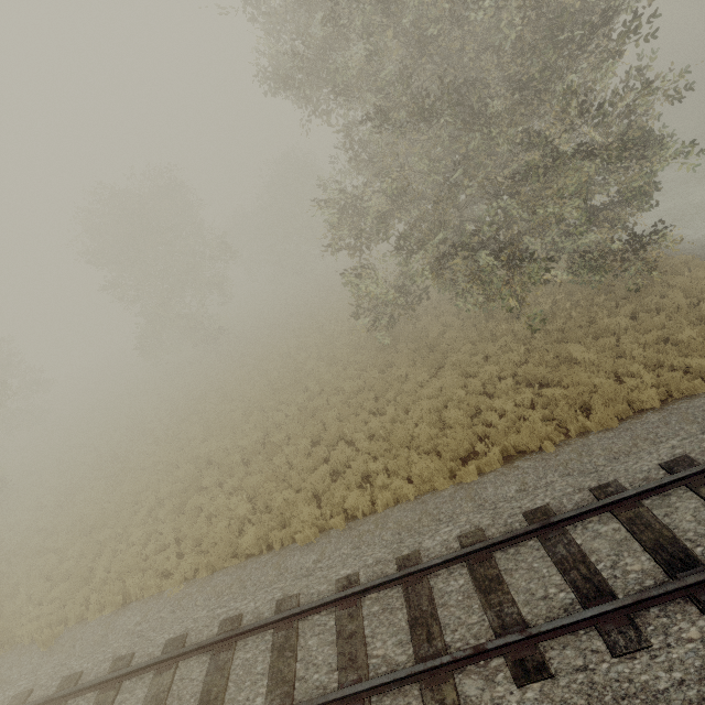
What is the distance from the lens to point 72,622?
10.1 meters

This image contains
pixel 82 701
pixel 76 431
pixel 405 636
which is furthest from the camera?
pixel 76 431

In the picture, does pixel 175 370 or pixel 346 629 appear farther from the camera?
pixel 175 370

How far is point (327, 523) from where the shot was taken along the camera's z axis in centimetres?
962

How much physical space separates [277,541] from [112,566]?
6.02 metres

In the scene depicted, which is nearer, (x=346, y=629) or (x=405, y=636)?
(x=405, y=636)

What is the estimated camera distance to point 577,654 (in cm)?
508

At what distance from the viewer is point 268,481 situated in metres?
11.6

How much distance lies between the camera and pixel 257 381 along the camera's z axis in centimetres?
2134

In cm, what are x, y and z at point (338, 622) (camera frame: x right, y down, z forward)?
(-26, 518, 676)

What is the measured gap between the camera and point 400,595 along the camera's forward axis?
22.3 ft

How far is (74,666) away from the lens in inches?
331

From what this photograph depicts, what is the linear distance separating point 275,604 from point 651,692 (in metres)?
6.41

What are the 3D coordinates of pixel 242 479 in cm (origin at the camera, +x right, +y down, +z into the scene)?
(-415, 482, 1335)

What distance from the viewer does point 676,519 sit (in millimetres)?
6035

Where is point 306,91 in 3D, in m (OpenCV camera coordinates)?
(-1.60, -9.11, 12.33)

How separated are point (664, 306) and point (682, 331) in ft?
5.52

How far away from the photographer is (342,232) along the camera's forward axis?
1391 cm

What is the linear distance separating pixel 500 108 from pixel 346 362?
1220 centimetres

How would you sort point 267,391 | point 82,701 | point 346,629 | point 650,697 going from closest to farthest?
point 650,697
point 346,629
point 82,701
point 267,391

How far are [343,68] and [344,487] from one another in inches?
460
